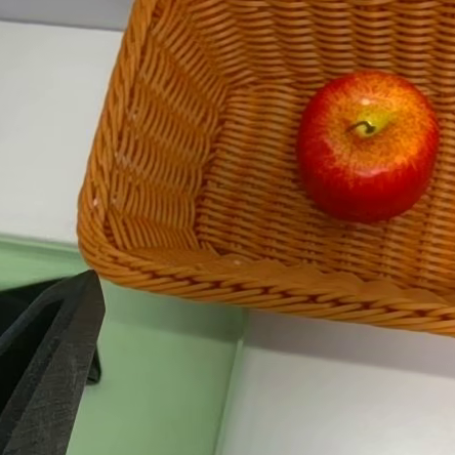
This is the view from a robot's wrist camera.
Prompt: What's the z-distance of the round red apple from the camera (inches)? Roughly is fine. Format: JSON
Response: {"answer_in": 13}

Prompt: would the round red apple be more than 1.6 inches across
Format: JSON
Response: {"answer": true}

